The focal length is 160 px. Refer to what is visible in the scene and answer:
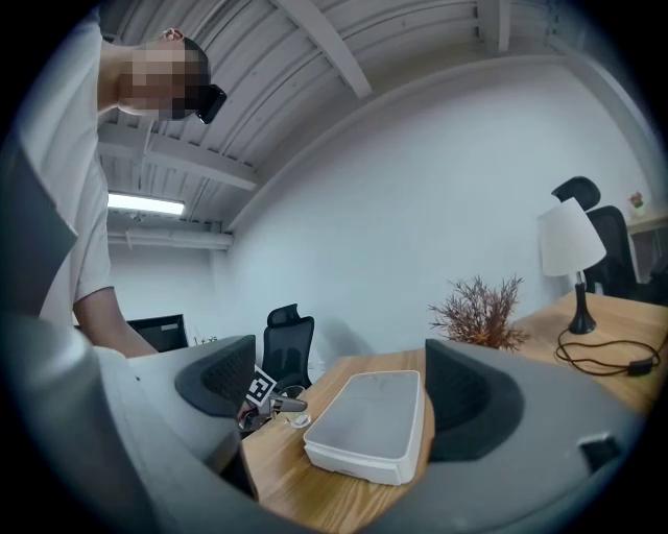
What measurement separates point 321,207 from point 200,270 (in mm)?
2773

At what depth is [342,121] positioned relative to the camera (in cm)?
115.2

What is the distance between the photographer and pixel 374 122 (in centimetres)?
110.5

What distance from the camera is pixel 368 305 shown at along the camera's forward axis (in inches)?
47.63

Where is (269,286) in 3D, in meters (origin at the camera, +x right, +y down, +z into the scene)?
(-0.838, 0.276, 1.880)

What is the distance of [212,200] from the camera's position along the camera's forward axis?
2109 mm

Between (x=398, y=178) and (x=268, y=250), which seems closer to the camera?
(x=398, y=178)

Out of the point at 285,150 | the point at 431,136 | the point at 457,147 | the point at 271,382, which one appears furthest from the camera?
the point at 285,150

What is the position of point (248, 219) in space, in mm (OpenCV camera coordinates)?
(-1316, -675, 2144)

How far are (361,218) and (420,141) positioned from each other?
30.48 inches

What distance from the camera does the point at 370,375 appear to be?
385 millimetres

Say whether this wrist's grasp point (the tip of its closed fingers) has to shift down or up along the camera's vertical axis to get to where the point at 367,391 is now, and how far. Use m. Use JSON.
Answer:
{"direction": "down", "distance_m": 0.254}

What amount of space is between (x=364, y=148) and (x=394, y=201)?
0.573 m

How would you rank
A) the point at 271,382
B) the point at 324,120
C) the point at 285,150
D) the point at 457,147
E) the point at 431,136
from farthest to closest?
1. the point at 285,150
2. the point at 324,120
3. the point at 431,136
4. the point at 457,147
5. the point at 271,382

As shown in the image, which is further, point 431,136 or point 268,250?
point 268,250

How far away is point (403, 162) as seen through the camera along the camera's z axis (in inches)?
40.14

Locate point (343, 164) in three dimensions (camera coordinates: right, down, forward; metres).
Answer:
(0.067, -0.903, 1.278)

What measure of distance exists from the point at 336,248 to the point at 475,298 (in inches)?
44.63

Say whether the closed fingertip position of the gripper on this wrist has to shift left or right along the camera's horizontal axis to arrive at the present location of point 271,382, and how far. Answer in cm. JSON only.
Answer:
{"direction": "left", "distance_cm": 12.9}

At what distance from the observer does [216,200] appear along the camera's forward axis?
2.146m

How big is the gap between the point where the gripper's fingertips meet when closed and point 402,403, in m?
0.295

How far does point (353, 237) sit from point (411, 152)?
2.664 ft

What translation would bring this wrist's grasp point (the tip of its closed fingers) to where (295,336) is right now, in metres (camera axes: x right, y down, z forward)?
(-0.297, 0.487, 0.992)

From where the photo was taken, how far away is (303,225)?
154.7cm

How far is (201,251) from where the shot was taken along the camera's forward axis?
2573 mm

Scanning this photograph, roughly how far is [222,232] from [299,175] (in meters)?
1.990
